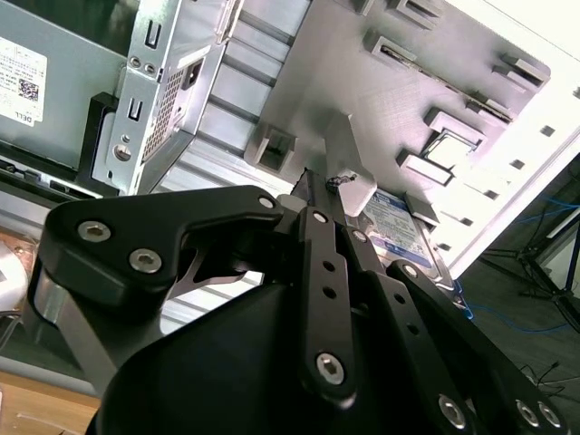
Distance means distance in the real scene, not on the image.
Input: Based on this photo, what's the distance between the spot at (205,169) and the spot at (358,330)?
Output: 325 mm
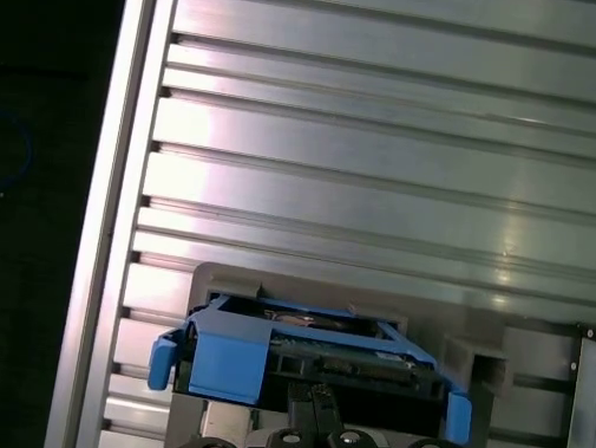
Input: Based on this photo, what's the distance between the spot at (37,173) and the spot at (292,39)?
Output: 1000 mm
